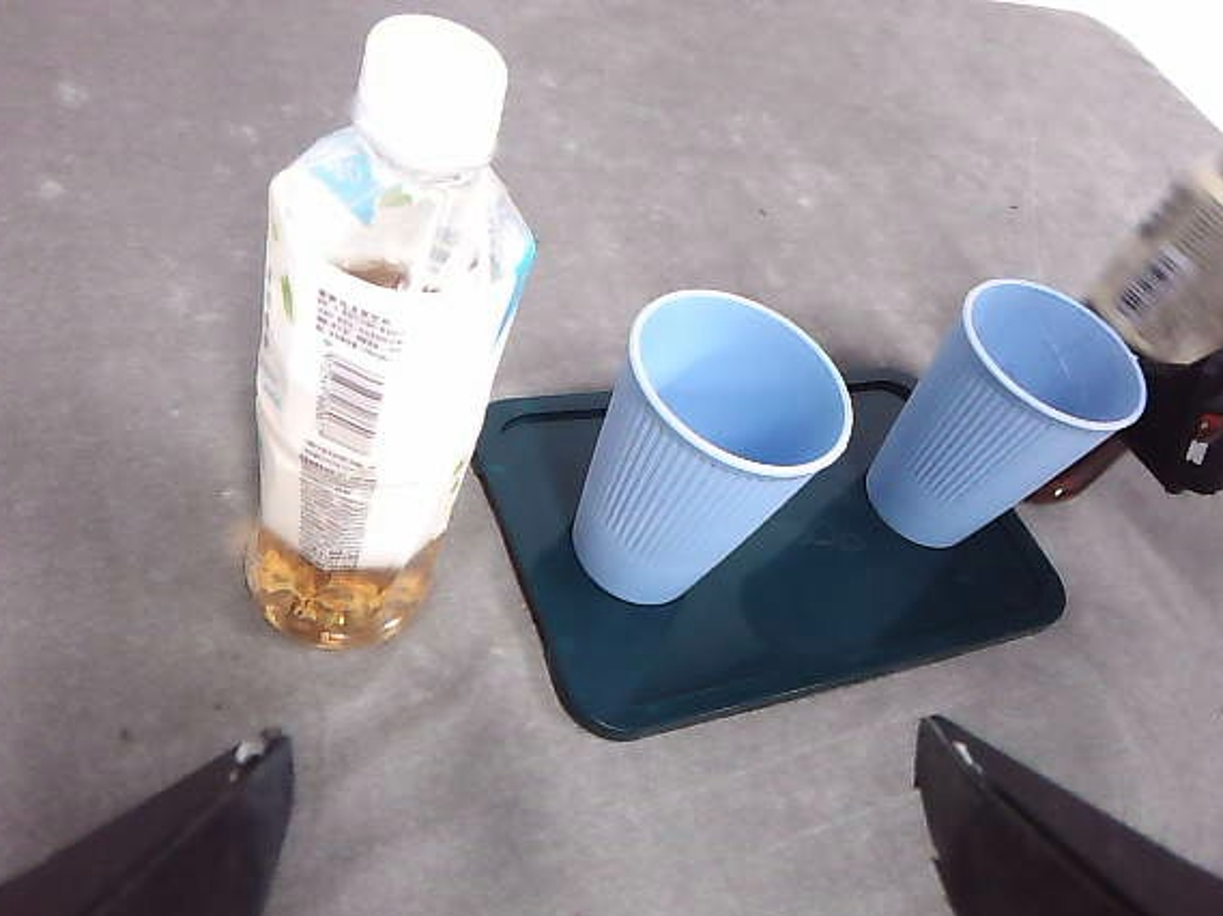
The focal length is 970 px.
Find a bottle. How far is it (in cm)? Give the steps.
Location: (398, 237)
Edges: (262, 324), (503, 340)
Size in pixels = sqrt((503 - 262)^2 + (340 - 324)^2) = 242 px
Real size ≈ 6.0 cm
Depth = focal length * real size / size in pixels = 970 * 6.0 / 242 = 24.0 cm
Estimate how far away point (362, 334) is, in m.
0.23
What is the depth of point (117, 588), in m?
0.33
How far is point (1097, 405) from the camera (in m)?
0.42
